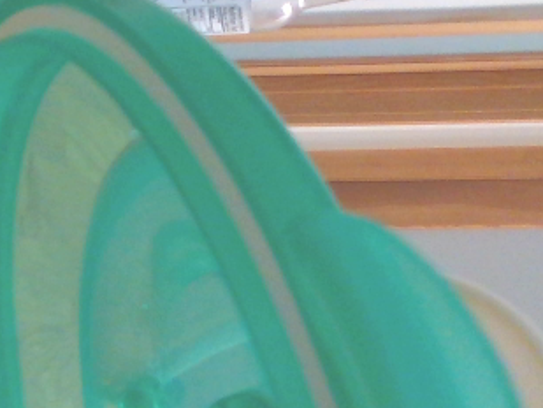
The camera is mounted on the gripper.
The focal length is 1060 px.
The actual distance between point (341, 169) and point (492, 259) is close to 0.4 metres.
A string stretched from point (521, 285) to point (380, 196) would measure 0.4 metres.
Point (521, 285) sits 2.7 metres from the camera.
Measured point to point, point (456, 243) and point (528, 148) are 0.3 metres apart.
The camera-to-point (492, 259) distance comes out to 2.7 metres.
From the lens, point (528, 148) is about 2.8 metres away.
